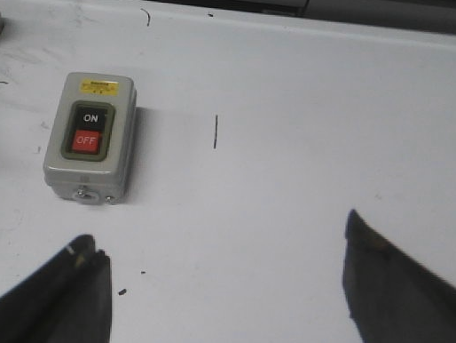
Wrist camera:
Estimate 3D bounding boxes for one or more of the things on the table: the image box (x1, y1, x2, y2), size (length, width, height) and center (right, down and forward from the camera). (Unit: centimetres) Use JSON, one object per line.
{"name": "gray switch box", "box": [43, 73, 137, 203], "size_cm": [9.6, 5.8, 5.4], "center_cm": [-10.7, -2.5, 35.5]}

